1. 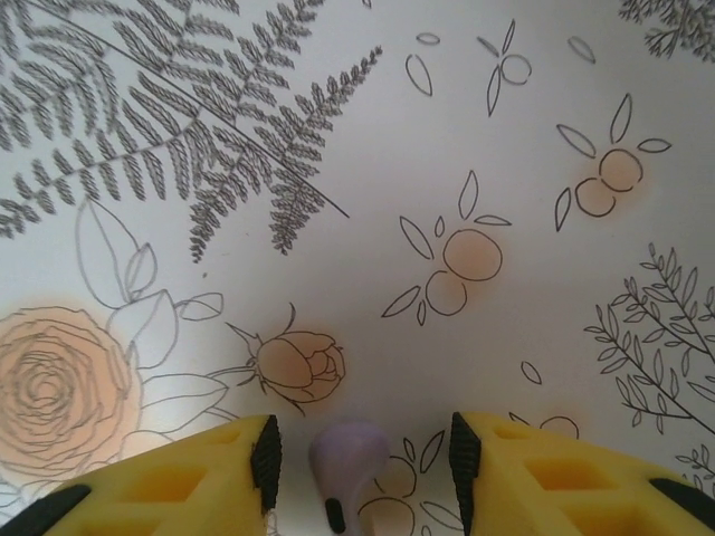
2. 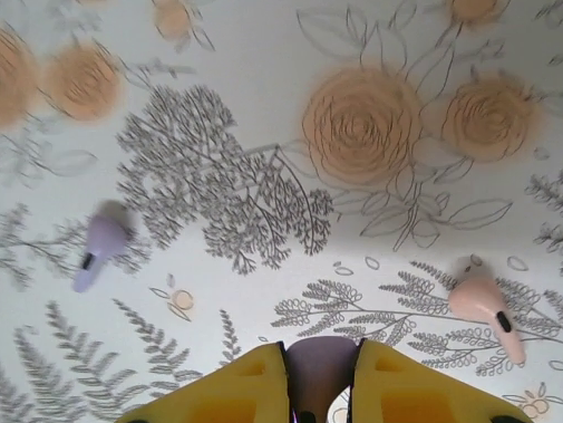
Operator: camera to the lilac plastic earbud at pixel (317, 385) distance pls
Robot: 0.084 metres
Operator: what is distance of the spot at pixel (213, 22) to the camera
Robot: 0.155 metres
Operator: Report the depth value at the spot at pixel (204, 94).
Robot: 0.158 metres
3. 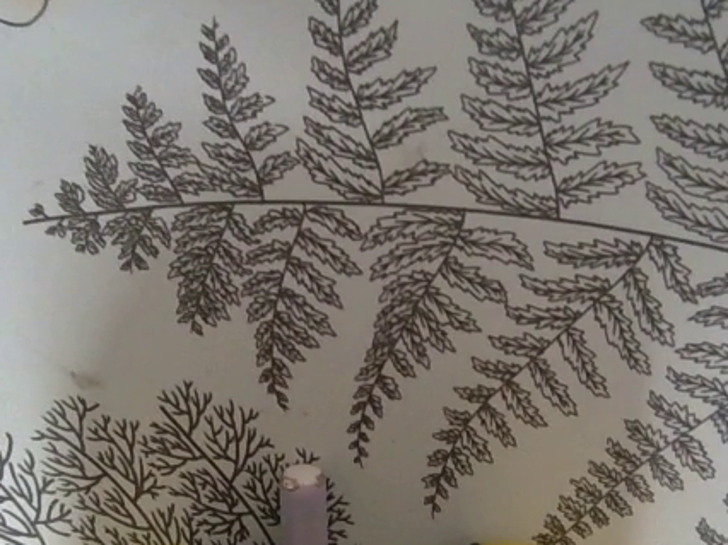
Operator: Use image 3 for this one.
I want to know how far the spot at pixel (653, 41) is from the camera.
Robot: 0.080 metres
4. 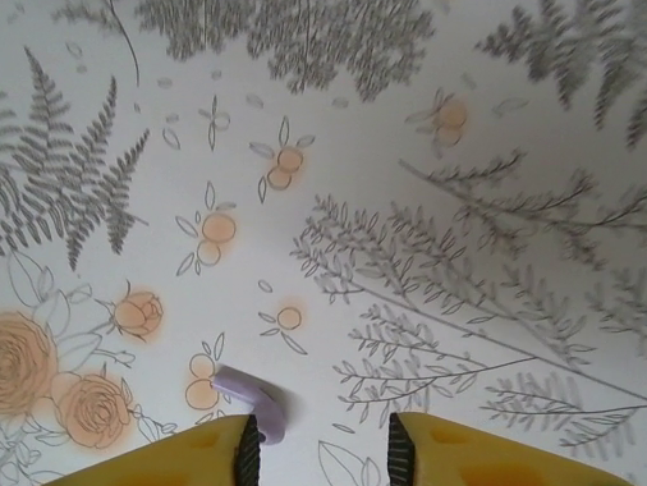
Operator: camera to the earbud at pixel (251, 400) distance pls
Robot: 0.178 metres
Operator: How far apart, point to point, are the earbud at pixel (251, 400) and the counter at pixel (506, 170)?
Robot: 0.123 metres
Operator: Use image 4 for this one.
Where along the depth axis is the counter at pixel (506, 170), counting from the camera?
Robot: 0.178 metres
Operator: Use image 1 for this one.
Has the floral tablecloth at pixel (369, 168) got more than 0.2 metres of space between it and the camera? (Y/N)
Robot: N
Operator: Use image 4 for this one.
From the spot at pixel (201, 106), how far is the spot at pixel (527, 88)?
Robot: 0.123 metres
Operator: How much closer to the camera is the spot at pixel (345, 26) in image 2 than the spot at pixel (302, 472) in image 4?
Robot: 0.029 metres
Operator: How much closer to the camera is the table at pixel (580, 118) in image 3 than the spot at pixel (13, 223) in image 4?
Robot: 0.118 metres
